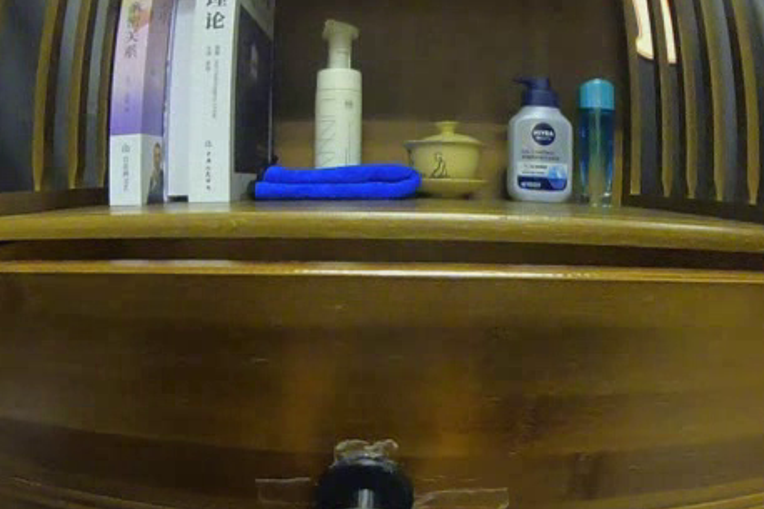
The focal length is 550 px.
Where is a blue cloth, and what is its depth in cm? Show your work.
Pixel: (381, 181)
Edge pixels: (259, 181), (419, 181)
Apparent size = 419 - 259 = 160 px
Actual size ≈ 13.5 cm
Distance = focal length * actual size / apparent size = 550 * 13.5 / 160 = 46.4 cm
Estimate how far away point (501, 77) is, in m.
0.563
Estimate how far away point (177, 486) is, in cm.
16.6
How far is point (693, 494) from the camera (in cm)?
16.4
